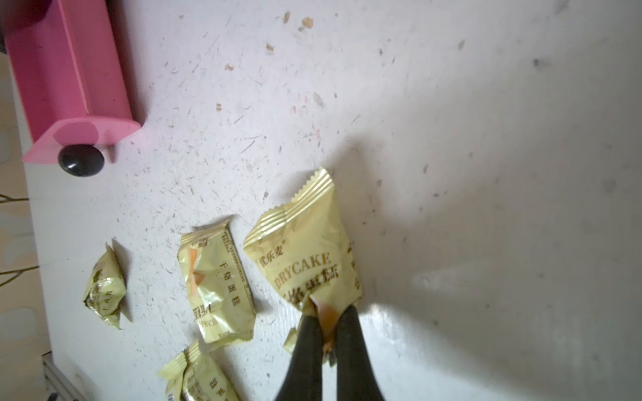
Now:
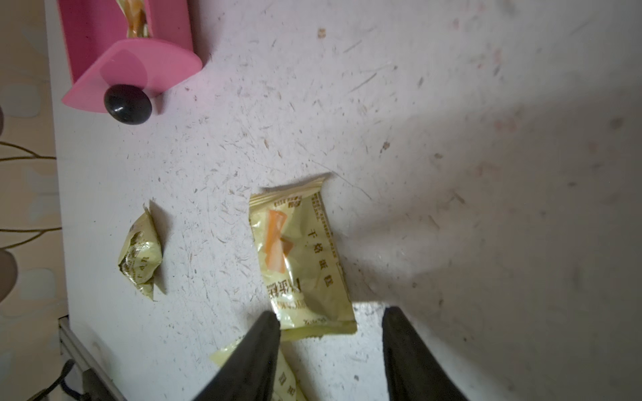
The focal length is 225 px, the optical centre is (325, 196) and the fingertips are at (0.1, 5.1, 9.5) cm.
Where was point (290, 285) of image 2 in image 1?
[206, 308]
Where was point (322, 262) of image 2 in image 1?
[230, 287]
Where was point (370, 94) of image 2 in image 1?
[253, 155]
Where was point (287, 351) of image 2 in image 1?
[221, 360]
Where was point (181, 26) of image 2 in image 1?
[116, 98]
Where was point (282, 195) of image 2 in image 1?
[199, 235]
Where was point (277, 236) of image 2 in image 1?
[192, 271]
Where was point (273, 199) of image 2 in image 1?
[193, 239]
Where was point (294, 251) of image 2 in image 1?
[205, 281]
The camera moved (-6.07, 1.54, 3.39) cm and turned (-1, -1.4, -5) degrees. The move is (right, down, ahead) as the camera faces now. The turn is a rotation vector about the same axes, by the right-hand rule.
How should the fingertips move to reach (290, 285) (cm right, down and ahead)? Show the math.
Same point in image 1: (206, 308)
Lens distortion: small
With the camera's turn undone = (206, 308) rotated by (1, 1.4, 5) degrees = (205, 291)
Disparity in x = 205 - 290 = -85 px
Pixels from centre = 205 - 325 = -120 px
Depth = (focal length * move right - pixels from centre * move ahead) / disparity = (225 * (-6.07) - (-120) * 3.39) / (-85) = (-1365.75 - (-406.8)) / (-85) = -958.95 / (-85) = 11.3 cm
Right of the camera: about -1.8 cm
Down from the camera: about 4.2 cm
Offset = (right, down, depth) - fingertips = (-1.8, 4.2, 11.3) - (0.1, 5.1, 9.5) = (-1.9, -0.9, 1.8) cm
Between the fingers? no
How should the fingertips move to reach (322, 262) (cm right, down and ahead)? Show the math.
Same point in image 1: (230, 287)
Lens distortion: small
With the camera's turn undone = (230, 287) rotated by (1, 1.4, 5) degrees = (230, 273)
Disparity in x = 230 - 322 = -92 px
Pixels from centre = 230 - 325 = -95 px
Depth = (focal length * move right - pixels from centre * move ahead) / disparity = (225 * (-6.07) - (-95) * 3.39) / (-92) = (-1365.75 - (-322.05)) / (-92) = -1043.7 / (-92) = 11.3 cm
Right of the camera: about -0.2 cm
Down from the camera: about 3.1 cm
Offset = (right, down, depth) - fingertips = (-0.2, 3.1, 11.3) - (0.1, 5.1, 9.5) = (-0.3, -2.0, 1.8) cm
Between the fingers? no
